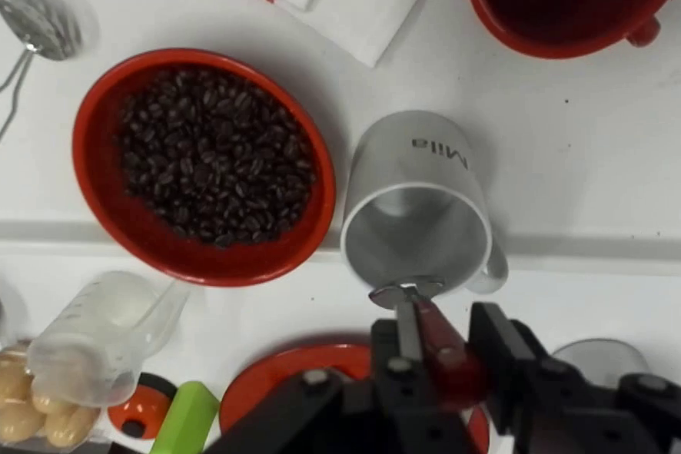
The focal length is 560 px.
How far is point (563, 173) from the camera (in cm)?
37.5
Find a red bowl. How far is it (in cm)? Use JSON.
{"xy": [248, 263], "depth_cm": 39.7}
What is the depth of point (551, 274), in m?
0.424
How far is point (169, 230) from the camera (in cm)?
40.5
